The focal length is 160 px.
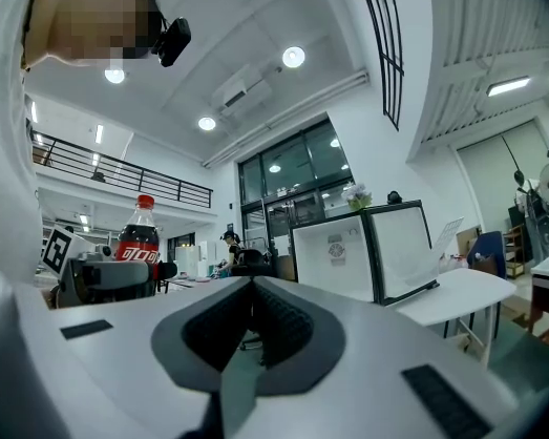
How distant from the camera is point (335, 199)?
3927 millimetres

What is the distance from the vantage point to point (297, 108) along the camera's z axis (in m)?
3.907

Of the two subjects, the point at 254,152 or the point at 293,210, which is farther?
the point at 254,152

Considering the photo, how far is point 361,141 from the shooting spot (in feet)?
10.860

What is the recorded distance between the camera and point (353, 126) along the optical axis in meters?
3.401

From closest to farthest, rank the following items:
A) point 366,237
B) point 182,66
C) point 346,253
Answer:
point 366,237, point 346,253, point 182,66

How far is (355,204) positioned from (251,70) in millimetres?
4322

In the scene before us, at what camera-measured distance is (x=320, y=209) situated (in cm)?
401.3

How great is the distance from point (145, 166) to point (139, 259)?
5.357 meters

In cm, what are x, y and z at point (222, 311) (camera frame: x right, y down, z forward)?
(-2.7, 5.0, 7.8)

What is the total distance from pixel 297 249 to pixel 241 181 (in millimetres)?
5068

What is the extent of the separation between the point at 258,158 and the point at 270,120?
1.411m

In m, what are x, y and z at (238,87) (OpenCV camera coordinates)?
(-0.809, -3.226, 3.032)

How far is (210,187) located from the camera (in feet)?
18.836

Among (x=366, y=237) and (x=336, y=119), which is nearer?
(x=366, y=237)

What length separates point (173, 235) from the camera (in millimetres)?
6261

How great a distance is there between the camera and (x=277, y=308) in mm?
86

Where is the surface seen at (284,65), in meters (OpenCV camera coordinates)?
(0.405, -4.021, 3.067)

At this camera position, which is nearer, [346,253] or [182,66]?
[346,253]

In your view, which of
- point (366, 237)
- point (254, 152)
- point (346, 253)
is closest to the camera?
point (366, 237)

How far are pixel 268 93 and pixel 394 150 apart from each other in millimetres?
3515

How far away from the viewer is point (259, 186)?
512.2 centimetres

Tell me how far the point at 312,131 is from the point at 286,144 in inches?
36.50
